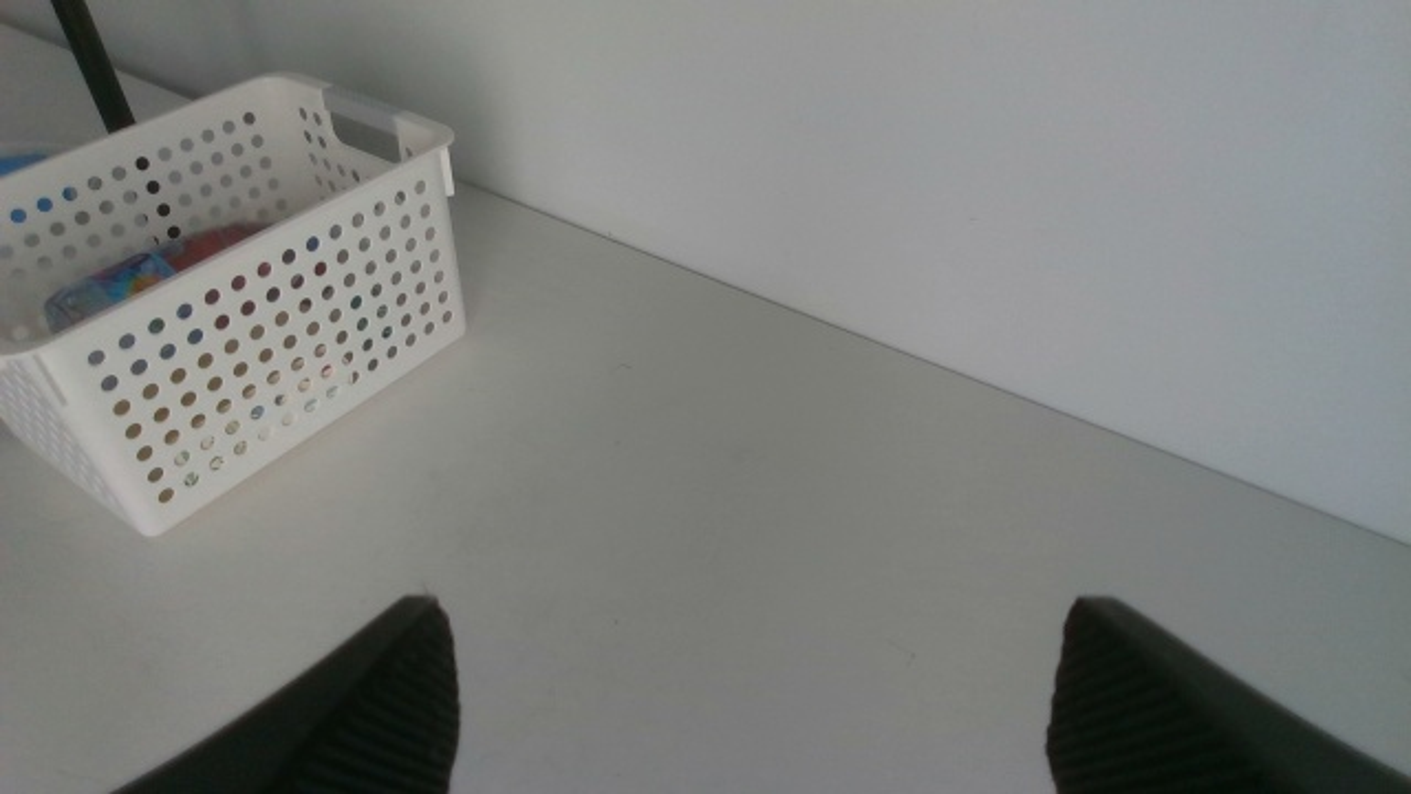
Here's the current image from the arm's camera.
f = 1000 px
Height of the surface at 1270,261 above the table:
5.3 inches
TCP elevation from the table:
11.9 inches
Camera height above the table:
15.9 inches
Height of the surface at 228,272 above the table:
5.2 inches
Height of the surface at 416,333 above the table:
1.0 inches
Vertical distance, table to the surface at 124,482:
2.0 inches
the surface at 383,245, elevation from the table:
3.9 inches
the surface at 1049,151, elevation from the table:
6.4 inches
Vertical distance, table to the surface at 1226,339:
3.3 inches
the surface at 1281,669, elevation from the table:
0.0 inches
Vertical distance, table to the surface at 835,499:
0.0 inches
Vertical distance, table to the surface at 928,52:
7.9 inches
